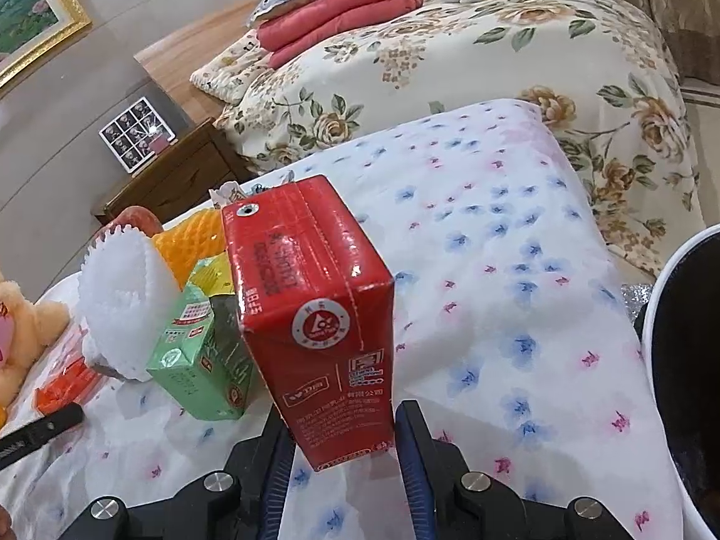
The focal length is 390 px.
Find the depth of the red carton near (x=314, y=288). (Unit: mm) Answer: 74 mm
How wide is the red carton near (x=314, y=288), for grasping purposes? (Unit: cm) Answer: 3.0 cm
